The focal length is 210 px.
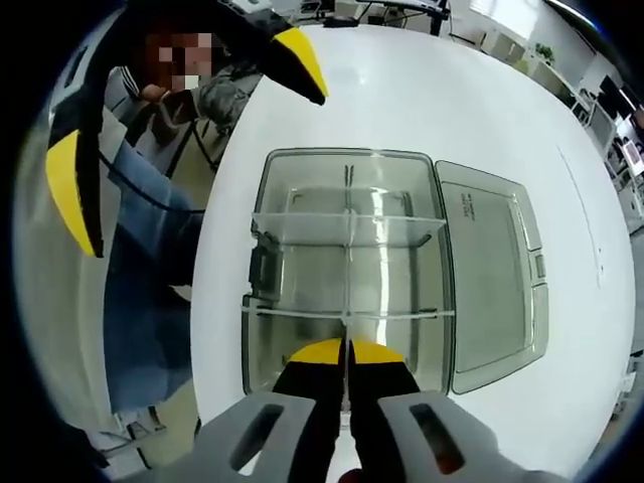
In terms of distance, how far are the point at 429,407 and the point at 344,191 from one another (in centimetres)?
16.3

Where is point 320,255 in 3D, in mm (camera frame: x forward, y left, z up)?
(161, 14, -8)

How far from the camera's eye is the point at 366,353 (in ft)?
0.286

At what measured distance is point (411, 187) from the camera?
16.3 cm

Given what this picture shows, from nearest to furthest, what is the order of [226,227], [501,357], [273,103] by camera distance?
[501,357] → [226,227] → [273,103]

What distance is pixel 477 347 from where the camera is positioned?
0.120m

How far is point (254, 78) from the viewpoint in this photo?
62.1 centimetres

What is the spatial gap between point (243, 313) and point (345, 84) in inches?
11.74

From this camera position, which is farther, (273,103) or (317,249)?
(273,103)

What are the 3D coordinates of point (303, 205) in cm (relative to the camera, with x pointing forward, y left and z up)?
(17.3, 2.9, 3.2)

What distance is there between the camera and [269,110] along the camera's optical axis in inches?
8.59

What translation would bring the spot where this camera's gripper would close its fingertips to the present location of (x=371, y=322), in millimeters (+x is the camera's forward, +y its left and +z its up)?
(17, -13, -1)

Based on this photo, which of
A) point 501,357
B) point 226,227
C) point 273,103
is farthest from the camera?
point 273,103

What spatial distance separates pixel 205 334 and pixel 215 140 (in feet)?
4.897

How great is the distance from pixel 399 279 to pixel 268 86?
0.316 metres

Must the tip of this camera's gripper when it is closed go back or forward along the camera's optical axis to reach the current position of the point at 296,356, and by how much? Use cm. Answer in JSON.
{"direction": "back", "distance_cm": 4.5}

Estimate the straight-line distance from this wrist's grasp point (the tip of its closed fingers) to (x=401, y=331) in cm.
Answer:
3.9

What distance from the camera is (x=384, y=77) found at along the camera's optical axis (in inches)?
9.51

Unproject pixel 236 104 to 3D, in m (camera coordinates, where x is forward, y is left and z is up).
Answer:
(0.535, 0.340, 0.470)

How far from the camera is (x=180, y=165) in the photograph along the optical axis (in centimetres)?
114.3

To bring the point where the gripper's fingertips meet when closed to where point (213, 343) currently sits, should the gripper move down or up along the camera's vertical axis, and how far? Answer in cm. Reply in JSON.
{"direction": "down", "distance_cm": 2.7}

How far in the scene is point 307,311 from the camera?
5.72 inches

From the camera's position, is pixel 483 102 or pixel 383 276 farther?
pixel 483 102

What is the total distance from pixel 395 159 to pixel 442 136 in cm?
12.0

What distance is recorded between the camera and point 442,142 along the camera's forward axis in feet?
0.649

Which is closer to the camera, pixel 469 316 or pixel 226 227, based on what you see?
pixel 469 316

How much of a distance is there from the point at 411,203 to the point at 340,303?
0.100 m
